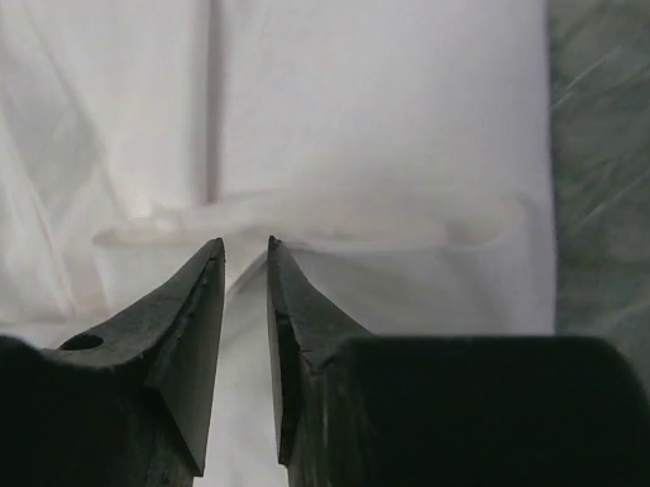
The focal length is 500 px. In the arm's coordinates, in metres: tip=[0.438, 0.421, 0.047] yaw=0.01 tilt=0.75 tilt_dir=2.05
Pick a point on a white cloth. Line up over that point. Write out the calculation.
White cloth: at (129, 76)
Going straight down, the gripper lands at: (268, 235)
Offset right in the image: about -0.053 m
Offset up in the image: about 0.052 m
Image right, in the arm's axes = (cos(yaw), sin(yaw)) = (cos(0.01), sin(0.01)) = (1.000, 0.010)
Image up, in the arm's axes = (-sin(yaw), cos(yaw)) = (-0.010, 1.000)
Move = offset right * image right + offset up * image up = -0.053 * (1.000, 0.010) + 0.052 * (-0.010, 1.000) = (-0.054, 0.051) m
New position = tip + move = (0.438, 0.421) + (-0.054, 0.051) = (0.384, 0.472) m
Distance to move = sqrt((-0.054)^2 + 0.051^2) = 0.074 m
Lined up to begin with (within 0.02 m)? 0.074 >= 0.02, so no
